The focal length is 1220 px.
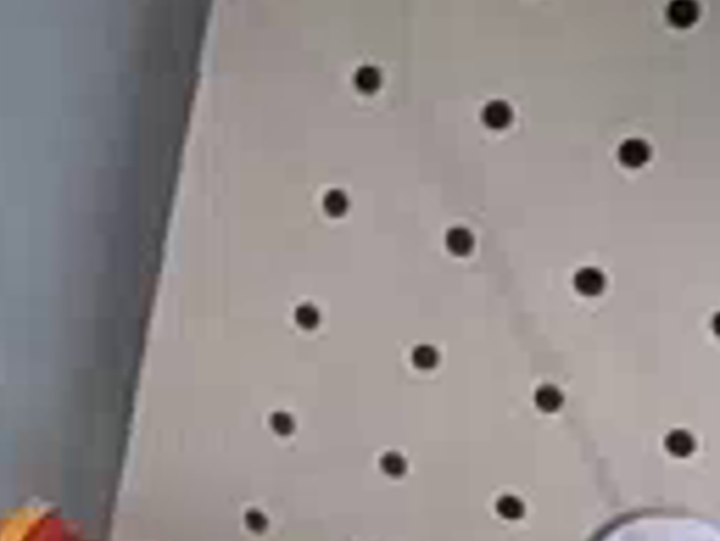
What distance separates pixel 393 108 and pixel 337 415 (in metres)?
0.076

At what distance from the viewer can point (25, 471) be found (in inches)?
14.32

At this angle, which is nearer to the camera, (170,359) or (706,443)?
(706,443)

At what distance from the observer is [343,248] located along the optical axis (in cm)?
28.3

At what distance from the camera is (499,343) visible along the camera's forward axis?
10.99 inches

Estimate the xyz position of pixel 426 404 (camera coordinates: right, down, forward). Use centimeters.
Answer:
(1.4, 3.2, 28.8)

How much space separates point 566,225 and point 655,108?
3.0 centimetres

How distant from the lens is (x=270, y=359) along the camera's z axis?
0.295 m

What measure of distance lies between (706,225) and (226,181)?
0.105 metres

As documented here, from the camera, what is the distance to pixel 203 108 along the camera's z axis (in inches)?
11.10

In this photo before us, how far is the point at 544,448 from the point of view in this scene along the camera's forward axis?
283 mm

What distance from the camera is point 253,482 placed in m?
0.306

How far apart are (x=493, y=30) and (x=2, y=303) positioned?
17.0cm

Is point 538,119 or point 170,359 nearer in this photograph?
point 538,119

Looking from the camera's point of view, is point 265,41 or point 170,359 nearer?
point 265,41

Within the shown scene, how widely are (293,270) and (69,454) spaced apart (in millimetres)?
114

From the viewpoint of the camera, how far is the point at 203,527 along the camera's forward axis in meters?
0.314

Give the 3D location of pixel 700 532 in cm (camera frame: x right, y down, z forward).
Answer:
(7.3, 5.8, 27.7)

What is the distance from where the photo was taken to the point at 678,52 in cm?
25.4

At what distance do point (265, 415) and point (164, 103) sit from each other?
0.285 feet

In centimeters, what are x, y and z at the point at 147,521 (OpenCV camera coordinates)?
(-5.7, 6.8, 31.9)
